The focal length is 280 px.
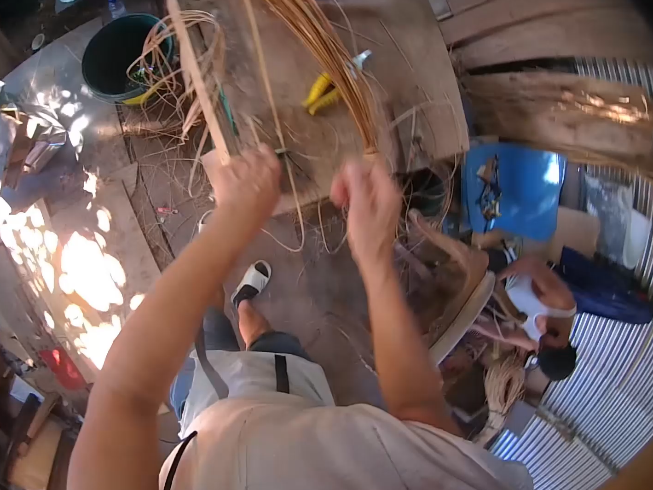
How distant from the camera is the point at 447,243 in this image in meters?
0.99

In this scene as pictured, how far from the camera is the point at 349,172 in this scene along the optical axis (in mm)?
309

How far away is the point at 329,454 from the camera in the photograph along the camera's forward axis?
0.22m

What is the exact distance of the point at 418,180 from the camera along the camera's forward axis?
1.51m

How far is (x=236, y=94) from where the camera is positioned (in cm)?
36.0

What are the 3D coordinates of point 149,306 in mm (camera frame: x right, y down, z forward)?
(-154, 53, 209)

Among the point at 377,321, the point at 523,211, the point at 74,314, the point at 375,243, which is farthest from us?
the point at 523,211

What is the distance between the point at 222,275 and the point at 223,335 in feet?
1.50

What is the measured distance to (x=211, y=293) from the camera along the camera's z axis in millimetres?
256

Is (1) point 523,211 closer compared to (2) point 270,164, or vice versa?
(2) point 270,164

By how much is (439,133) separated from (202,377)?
683mm

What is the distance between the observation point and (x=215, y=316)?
66.9 centimetres

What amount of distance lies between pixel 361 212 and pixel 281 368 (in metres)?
0.38

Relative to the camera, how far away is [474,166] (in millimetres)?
1347

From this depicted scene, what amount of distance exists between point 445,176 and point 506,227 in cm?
80.1

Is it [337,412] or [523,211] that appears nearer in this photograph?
[337,412]

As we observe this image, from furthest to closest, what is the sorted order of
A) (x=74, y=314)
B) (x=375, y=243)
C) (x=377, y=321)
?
1. (x=74, y=314)
2. (x=377, y=321)
3. (x=375, y=243)

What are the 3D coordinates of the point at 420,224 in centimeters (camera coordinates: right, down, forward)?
(35.7, -8.0, 102.8)

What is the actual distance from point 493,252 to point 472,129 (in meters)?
0.80

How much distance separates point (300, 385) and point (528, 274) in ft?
4.87

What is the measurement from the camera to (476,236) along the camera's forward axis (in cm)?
178.8

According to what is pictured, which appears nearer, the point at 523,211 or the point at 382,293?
the point at 382,293

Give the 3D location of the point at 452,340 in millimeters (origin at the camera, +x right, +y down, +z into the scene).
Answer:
(478, 338, 933)
